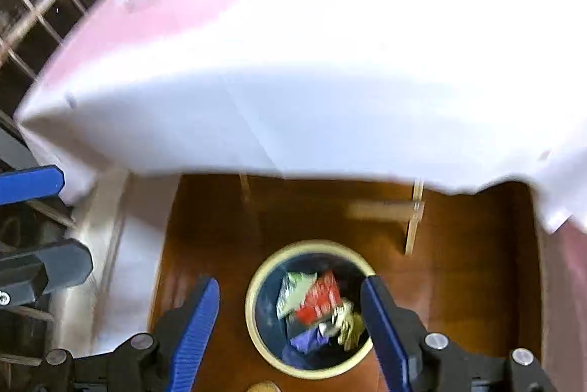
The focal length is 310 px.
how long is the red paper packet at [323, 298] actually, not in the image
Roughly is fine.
4in
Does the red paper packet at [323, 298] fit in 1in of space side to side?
no
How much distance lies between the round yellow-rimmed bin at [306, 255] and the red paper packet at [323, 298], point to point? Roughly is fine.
4in
